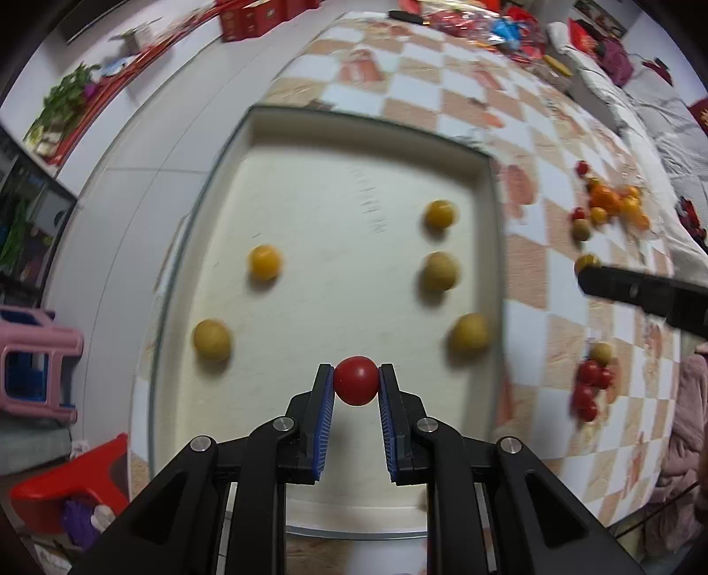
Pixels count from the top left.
<question>From where the camera sits, does the surface at (443,168) lie nearer than the surface at (164,278)?</question>
<answer>No</answer>
<question>Which has the larger depth value, the surface at (350,145) or the surface at (447,370)?</question>
<answer>The surface at (350,145)</answer>
<question>Find the real distance, not the image one, between the surface at (164,278) and the surface at (482,254). Use cm. A rough figure will do. Don't use digits.</question>
<answer>Twenty-five centimetres</answer>
